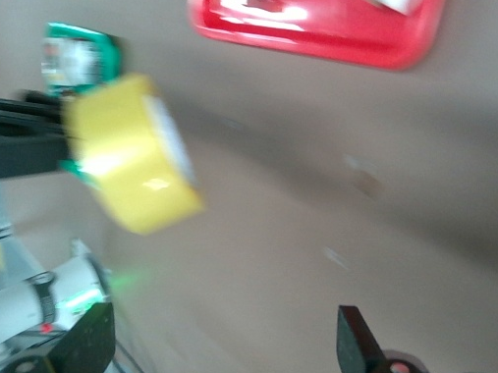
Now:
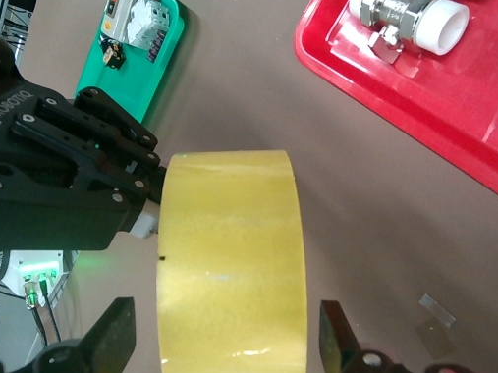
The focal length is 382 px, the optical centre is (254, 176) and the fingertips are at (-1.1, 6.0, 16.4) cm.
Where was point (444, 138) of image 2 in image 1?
[310, 43]
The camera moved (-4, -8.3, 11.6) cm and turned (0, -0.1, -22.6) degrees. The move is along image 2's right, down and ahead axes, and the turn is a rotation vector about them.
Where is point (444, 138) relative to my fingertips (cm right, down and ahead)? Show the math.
Match in image 1: (310, 43)
Lens distortion: small
Without the rotation = (310, 43) rotated by (0, 0.1, 22.6) degrees = (357, 75)
Parallax in x = 357 - 444 = -87 px
Pixels from centre = 357 - 254 = 103 px
Depth = (focal length * move right - pixels from centre * move ahead) / parallax = (382 * (-4) - 103 * 11.6) / (-87) = (-1528 - 1194.8) / (-87) = -2722.8 / (-87) = 31.3 cm
Right of the camera = (x - centre x) * depth / focal length = (444 - 254) * 31.3 / 382 = 15.6 cm
Down from the camera = (y - centre y) * depth / focal length = (138 - 176) * 31.3 / 382 = -3.1 cm
From the fingertips = (right, down, depth) - fingertips = (15.6, -3.1, 31.3) - (-1.1, 6.0, 16.4) = (16.7, -9.1, 14.9) cm
Between the fingers? no
